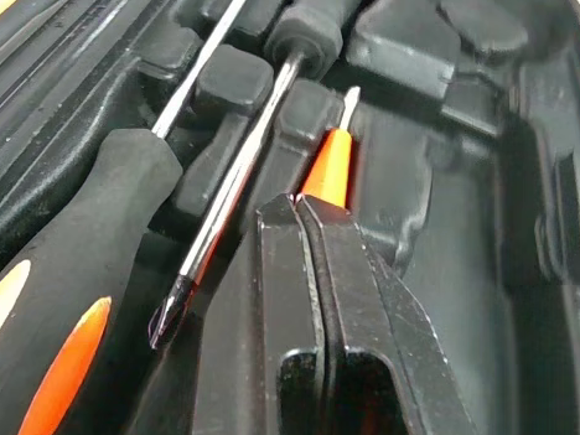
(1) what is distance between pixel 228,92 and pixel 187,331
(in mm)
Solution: about 62 millimeters
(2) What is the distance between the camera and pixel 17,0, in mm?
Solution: about 114 millimeters
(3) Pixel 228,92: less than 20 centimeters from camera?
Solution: yes
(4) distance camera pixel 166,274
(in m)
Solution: about 0.110 meters
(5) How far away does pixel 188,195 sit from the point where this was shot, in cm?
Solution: about 11.2 centimeters
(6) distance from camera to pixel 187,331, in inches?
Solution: about 3.9 inches
